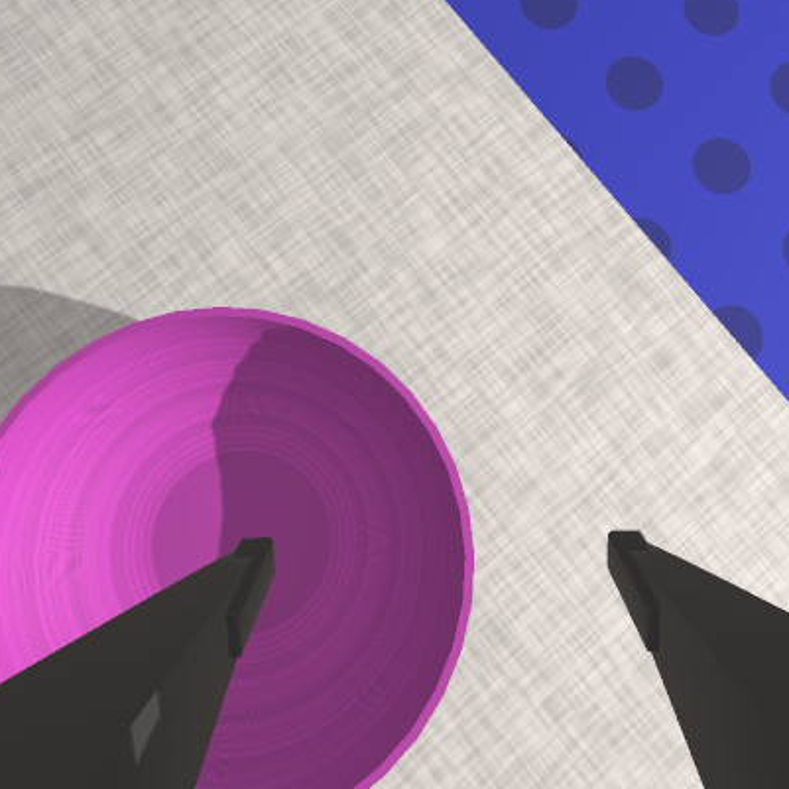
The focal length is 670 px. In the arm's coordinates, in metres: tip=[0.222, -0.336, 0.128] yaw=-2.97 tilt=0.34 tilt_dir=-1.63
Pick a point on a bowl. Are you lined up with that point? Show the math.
Bowl: pixel (199, 477)
Spot straight below the gripper: (415, 499)
Gap right in the image ≈ -0.080 m
Gap up in the image ≈ 0.009 m
Image right, in the arm's axes = (cos(yaw), sin(yaw)) = (cos(-2.97), sin(-2.97)) = (-0.985, -0.171)
Image up, in the arm's axes = (-sin(yaw), cos(yaw)) = (0.171, -0.985)
Move = gap right × image right + gap up × image up = -0.080 × (-0.985, -0.171) + 0.009 × (0.171, -0.985) = (0.080, 0.005) m
Target = tip + move = (0.222, -0.336) + (0.080, 0.005) = (0.302, -0.331) m
Distance to move = √(0.080² + 0.005²) = 0.080 m
Lined up (within 0.02 m)? 0.080 ≥ 0.02, so no
